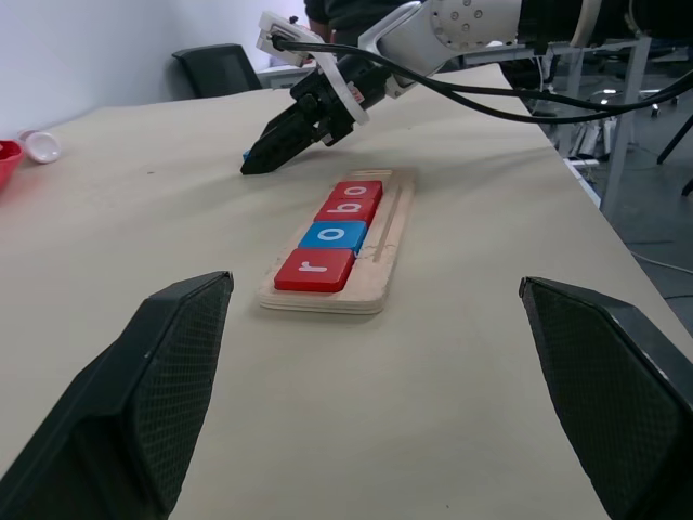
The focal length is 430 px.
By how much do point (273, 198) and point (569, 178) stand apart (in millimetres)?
201

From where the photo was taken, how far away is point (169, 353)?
6.5 centimetres

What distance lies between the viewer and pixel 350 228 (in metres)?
0.226

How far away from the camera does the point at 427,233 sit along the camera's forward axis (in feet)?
0.780

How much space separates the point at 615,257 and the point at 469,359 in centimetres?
10.1

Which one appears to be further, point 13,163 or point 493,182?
point 13,163

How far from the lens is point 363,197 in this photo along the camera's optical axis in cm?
26.0

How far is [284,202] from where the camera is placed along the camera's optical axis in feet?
0.980

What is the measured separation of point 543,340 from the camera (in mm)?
93

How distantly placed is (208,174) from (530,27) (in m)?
0.276

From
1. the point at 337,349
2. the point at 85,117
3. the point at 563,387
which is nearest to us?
the point at 563,387

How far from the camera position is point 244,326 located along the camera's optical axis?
185 mm

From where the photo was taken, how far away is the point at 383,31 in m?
0.321

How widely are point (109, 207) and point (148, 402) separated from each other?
1.084ft

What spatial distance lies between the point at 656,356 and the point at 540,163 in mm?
271

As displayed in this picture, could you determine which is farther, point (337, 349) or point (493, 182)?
point (493, 182)

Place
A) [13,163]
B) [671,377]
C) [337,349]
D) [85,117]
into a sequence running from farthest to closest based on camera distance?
1. [85,117]
2. [13,163]
3. [337,349]
4. [671,377]

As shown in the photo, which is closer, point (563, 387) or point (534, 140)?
point (563, 387)

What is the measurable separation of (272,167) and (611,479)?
0.327 m

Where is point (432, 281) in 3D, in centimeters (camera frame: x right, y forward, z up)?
(3.9, 19.7, -0.9)

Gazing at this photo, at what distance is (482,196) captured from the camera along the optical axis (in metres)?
0.269

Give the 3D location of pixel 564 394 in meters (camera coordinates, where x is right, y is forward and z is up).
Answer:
(0.043, 0.083, -0.026)

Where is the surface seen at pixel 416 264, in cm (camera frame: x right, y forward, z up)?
(3.4, 21.1, -0.1)
